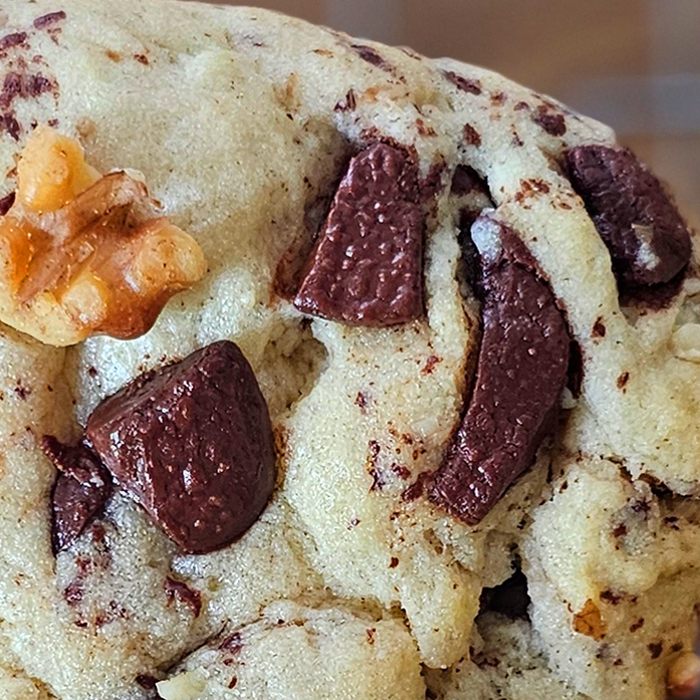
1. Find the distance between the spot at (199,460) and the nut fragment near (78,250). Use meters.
I'd say 0.015 m.
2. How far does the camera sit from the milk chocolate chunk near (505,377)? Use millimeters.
Somewhere near 131 mm.
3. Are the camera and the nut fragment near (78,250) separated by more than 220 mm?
No
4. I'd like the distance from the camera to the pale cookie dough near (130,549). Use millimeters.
132 mm from the camera.
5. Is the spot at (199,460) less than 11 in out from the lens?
Yes
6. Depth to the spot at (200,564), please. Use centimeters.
Depth: 13.4 cm.
